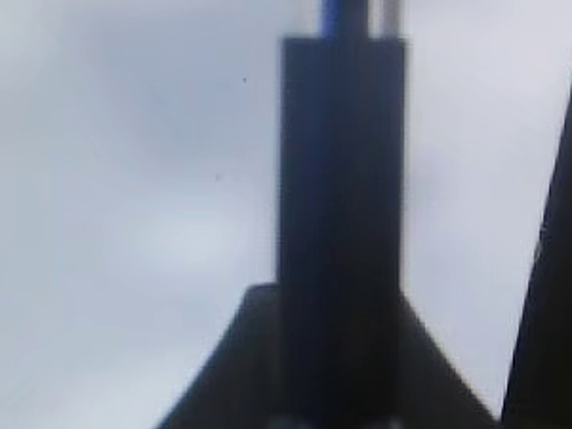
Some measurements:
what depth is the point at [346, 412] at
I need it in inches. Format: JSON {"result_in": 3.3}
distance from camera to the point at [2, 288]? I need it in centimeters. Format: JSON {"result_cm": 32.4}
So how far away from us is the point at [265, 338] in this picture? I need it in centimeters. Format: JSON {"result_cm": 9.6}
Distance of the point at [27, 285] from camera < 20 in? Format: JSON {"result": true}
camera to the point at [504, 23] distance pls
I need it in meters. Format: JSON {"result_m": 0.323}
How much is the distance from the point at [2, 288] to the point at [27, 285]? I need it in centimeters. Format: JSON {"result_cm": 0.8}
